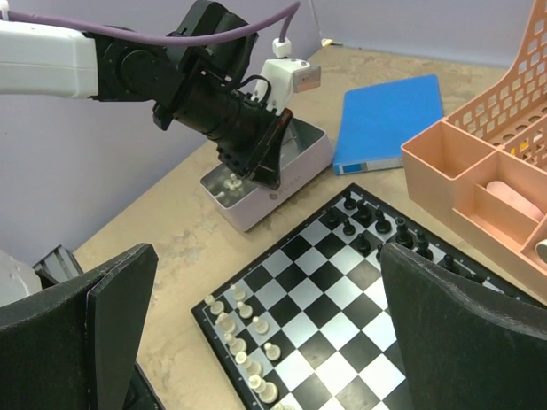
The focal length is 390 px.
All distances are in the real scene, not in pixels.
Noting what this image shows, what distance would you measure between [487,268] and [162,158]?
0.611 metres

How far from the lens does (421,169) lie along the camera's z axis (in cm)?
44.2

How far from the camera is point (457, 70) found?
66.2 centimetres

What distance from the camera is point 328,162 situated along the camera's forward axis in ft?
1.936

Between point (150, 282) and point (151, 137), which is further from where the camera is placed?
point (151, 137)

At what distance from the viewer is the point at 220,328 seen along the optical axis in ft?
1.488

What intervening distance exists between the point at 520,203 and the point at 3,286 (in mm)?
525

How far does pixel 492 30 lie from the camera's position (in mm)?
619

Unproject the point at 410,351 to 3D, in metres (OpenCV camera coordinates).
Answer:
(0.042, 0.046, 0.118)

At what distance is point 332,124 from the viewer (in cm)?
68.3

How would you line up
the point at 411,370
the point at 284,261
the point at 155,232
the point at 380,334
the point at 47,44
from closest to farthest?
the point at 411,370, the point at 47,44, the point at 380,334, the point at 284,261, the point at 155,232

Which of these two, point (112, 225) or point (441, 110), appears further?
point (112, 225)

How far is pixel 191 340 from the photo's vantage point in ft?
1.584

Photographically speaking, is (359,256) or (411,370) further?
(359,256)

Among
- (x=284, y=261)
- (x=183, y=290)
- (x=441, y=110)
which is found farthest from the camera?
(x=441, y=110)

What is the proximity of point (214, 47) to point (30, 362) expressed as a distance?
0.356 m

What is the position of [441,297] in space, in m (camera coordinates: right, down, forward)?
(0.042, 0.023, 0.096)

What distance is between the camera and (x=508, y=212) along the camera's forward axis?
395mm

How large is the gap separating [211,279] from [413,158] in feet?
1.016

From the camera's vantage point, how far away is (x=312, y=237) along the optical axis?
50.4cm

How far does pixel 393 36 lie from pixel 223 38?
1.711 ft

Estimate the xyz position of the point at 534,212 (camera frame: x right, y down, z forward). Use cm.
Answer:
(26.4, 0.7, 38.8)

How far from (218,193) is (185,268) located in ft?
0.414
